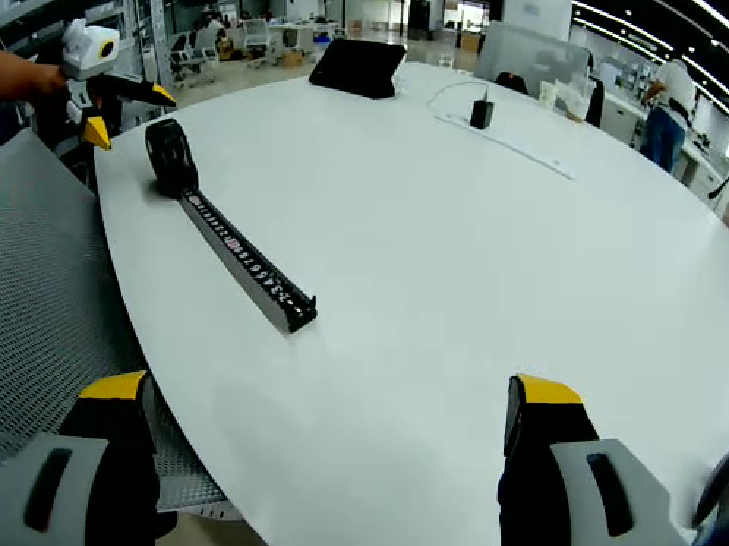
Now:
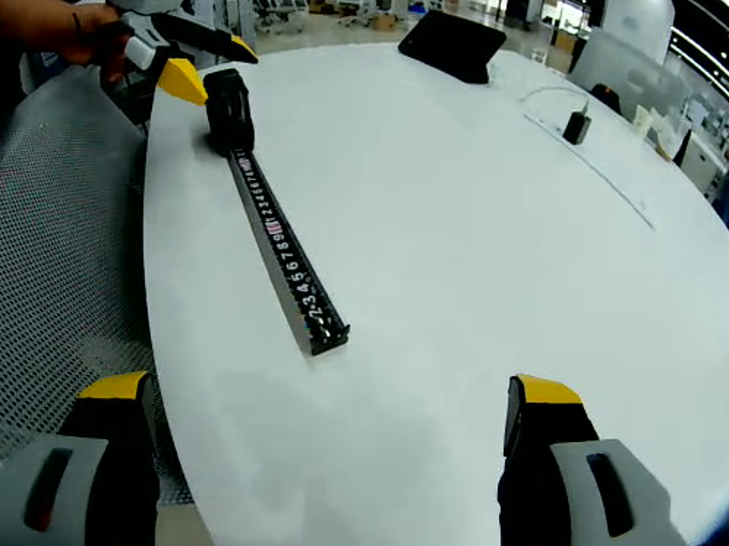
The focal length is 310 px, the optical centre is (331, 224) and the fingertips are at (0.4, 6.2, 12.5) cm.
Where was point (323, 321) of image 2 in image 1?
[293, 302]
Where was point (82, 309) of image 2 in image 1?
[73, 336]
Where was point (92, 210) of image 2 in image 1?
[63, 256]
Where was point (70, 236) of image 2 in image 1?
[49, 277]
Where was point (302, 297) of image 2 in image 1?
[270, 289]
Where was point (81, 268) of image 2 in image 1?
[63, 301]
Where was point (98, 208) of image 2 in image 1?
[68, 255]
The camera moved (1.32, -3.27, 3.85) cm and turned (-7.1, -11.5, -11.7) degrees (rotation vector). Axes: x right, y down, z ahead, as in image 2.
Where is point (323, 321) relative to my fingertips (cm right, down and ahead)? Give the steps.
Same point in image 1: (293, 302)
Lens distortion: small
Without the rotation = (293, 302) rotated by (7.1, 11.5, 11.7) degrees = (345, 259)
Disparity in y = 259 - 321 = -62 px
Pixels from centre = 259 - 224 = 35 px
Depth = (focal length * move down - pixels from centre * move ahead) / disparity = (310 * (-3.27) - 35 * 3.85) / (-62) = (-1013.7 - 134.75) / (-62) = -1148.45 / (-62) = 18.5 cm
Right of the camera: about -0.5 cm
Down from the camera: about 6.0 cm
Offset = (right, down, depth) - fingertips = (-0.5, 6.0, 18.5) - (0.4, 6.2, 12.5) = (-0.9, -0.2, 6.0) cm
Between the fingers? no
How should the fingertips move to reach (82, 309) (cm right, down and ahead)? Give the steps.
Same point in image 1: (73, 336)
Lens distortion: too large to triangulate
Depth by eye: about 16.4 cm
Right of the camera: about -17.9 cm
Down from the camera: about 6.1 cm
Offset = (right, down, depth) - fingertips = (-17.9, 6.1, 16.4) - (0.4, 6.2, 12.5) = (-18.3, -0.1, 3.9) cm
Between the fingers? no
